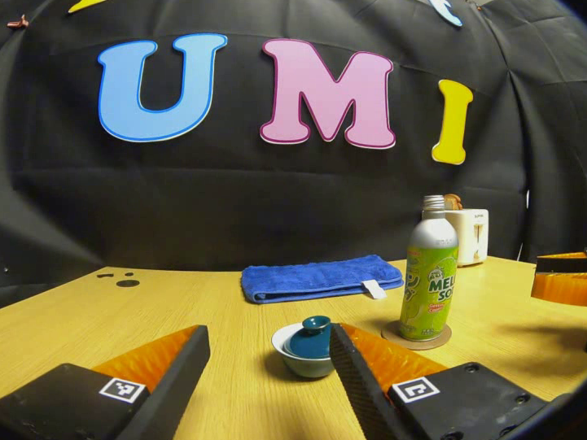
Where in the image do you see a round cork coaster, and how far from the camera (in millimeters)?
(425, 343), 250 millimeters

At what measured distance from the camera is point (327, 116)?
586 mm

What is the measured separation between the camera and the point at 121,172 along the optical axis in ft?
1.618

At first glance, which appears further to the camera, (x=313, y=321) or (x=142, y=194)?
(x=142, y=194)

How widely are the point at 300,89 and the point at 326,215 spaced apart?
0.363m

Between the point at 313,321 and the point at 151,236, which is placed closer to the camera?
the point at 313,321

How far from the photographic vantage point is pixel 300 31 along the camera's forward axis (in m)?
0.527

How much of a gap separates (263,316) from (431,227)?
10.84 inches

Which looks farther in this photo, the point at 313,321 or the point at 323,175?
the point at 323,175

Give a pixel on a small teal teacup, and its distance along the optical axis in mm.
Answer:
(305, 351), 200 mm

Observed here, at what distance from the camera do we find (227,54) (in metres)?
0.493

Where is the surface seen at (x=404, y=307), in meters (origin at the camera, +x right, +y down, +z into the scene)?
(0.136, 0.121, 0.281)

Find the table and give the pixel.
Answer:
(238, 416)

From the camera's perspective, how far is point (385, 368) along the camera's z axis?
0.090m

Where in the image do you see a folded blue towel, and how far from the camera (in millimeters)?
[319,276], 526 millimeters

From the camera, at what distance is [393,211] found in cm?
68.5

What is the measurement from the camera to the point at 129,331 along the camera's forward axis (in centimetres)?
26.8

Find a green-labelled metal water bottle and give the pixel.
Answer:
(429, 274)

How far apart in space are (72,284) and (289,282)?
0.478 meters

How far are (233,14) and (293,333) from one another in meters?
0.797

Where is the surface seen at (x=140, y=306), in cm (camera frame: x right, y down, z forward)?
(-25.3, 17.0, 36.2)

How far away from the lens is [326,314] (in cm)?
38.1
